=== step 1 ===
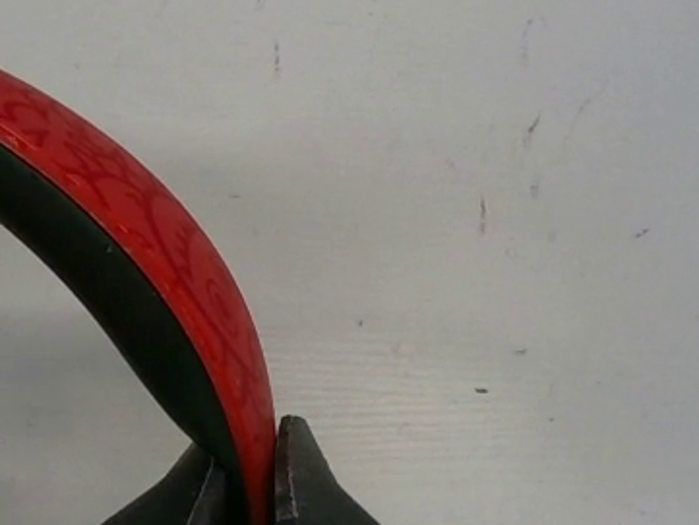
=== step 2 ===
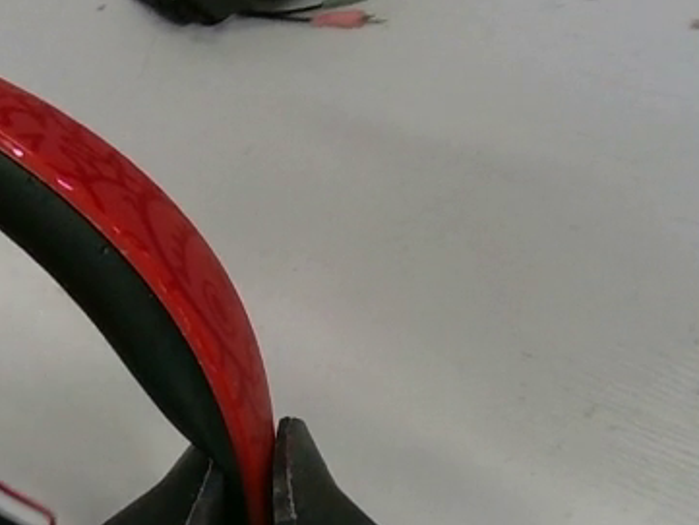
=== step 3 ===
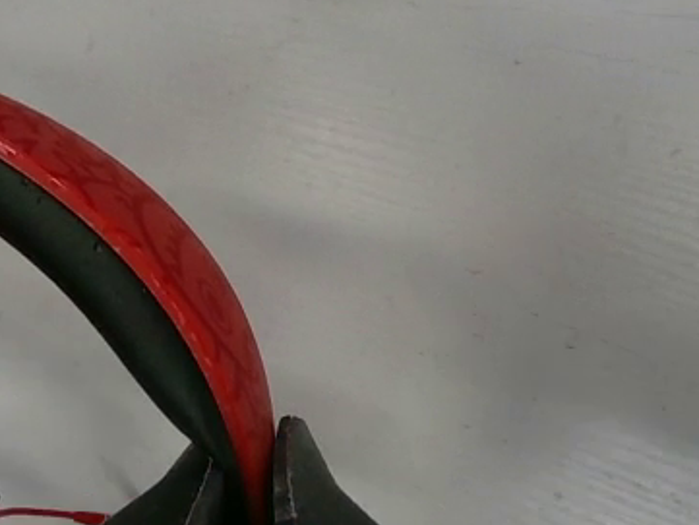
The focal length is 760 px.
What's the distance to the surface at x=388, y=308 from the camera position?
approximately 277 mm
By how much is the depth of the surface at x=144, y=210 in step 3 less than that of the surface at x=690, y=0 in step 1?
236 mm
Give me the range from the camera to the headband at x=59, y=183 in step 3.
approximately 102 mm
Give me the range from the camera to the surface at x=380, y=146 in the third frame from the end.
approximately 309 mm
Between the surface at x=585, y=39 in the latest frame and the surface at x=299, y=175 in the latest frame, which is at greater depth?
the surface at x=299, y=175 in the latest frame
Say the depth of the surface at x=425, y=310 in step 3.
approximately 270 mm
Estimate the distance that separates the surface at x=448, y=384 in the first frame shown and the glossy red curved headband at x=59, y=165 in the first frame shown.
approximately 205 mm
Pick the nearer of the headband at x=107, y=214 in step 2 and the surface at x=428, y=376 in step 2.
the headband at x=107, y=214 in step 2
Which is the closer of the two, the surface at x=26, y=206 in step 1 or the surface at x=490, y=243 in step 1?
the surface at x=26, y=206 in step 1
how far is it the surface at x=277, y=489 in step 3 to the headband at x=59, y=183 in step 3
approximately 54 mm
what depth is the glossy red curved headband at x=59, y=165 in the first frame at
approximately 103 mm
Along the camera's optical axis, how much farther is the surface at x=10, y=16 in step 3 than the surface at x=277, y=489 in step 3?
approximately 282 mm
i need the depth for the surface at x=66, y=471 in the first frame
approximately 257 mm
